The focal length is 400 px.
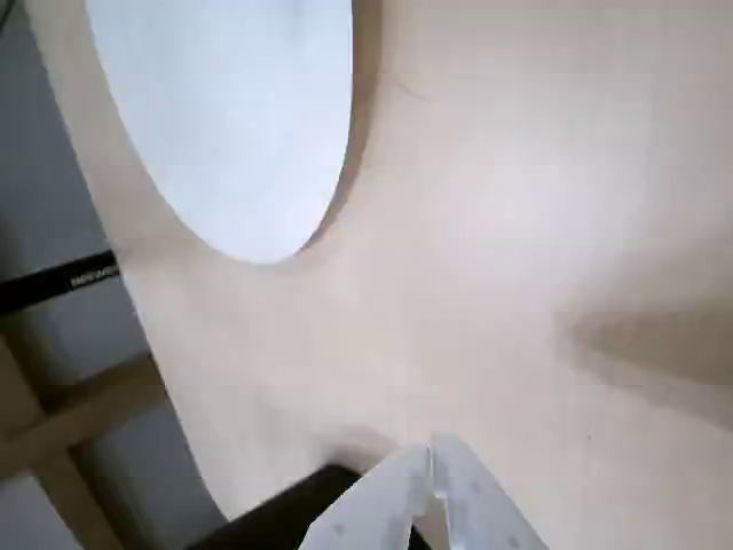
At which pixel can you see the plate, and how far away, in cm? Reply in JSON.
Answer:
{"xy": [228, 115], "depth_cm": 17.4}

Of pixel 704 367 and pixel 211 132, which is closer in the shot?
pixel 704 367

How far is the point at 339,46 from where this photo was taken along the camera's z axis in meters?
0.118

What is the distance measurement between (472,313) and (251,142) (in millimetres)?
115

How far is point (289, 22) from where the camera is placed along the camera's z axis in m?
0.134

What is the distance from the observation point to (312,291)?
0.185m

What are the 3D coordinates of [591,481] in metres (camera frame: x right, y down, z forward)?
(0.088, 0.062, 0.136)

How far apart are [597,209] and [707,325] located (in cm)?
4.0

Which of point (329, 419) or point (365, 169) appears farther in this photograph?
point (329, 419)

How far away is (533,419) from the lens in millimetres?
140

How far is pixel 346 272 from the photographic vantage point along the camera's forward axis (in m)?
0.167

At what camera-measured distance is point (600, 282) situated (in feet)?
0.366

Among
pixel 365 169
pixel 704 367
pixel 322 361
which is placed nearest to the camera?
pixel 704 367

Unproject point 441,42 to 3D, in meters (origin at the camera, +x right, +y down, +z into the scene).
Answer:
(0.030, -0.073, 0.112)

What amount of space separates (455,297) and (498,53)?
73 mm

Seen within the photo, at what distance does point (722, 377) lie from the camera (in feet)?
0.332

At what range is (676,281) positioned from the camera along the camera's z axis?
10.1 cm

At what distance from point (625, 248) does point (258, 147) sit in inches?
5.37
